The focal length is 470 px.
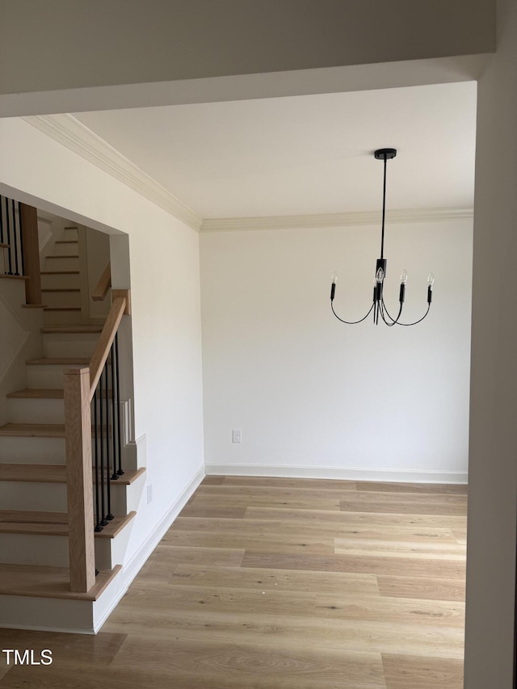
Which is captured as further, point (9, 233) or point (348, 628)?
point (9, 233)

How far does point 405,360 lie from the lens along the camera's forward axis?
13.9 feet

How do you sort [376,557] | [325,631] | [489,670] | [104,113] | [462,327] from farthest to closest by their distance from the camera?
[462,327]
[376,557]
[325,631]
[104,113]
[489,670]

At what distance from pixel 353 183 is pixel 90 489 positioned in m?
2.48

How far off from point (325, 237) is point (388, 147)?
1.80 meters

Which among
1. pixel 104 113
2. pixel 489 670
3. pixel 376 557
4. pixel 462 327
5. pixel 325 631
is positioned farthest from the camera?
pixel 462 327

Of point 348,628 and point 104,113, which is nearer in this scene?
point 104,113

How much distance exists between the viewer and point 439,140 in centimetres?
237

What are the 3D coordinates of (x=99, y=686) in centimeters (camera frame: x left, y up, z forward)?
(67, -145, 199)

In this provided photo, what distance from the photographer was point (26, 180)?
75.5 inches

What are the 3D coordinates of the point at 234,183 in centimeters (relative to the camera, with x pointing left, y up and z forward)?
(16, 107, 312)

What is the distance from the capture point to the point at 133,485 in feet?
9.26

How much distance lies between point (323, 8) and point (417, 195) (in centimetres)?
266

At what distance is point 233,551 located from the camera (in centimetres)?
310

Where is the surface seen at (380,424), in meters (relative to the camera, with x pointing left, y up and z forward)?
(-1.12, -0.74, 4.32)

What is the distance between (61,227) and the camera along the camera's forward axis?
501 centimetres

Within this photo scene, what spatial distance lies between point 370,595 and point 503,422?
2.01 metres

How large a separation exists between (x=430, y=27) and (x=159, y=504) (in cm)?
314

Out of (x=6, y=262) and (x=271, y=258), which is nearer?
(x=6, y=262)

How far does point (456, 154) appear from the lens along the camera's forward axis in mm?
2588

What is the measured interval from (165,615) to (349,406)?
245 cm

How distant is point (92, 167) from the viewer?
2438mm

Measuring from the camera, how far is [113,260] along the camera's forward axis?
9.30 ft
